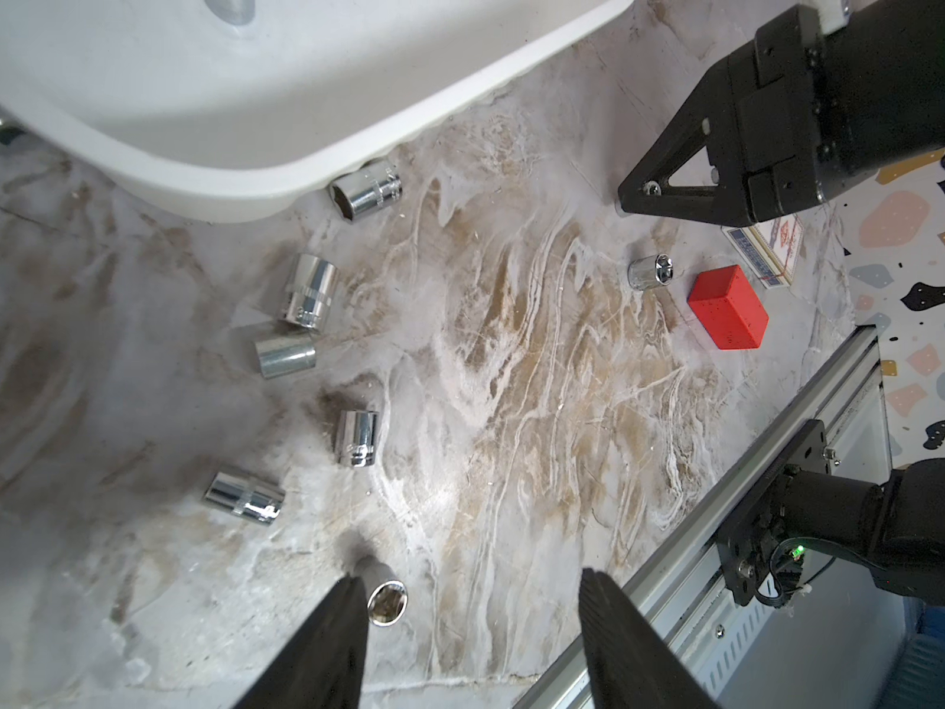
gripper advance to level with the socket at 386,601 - 1.5 inches
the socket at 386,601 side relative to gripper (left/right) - left
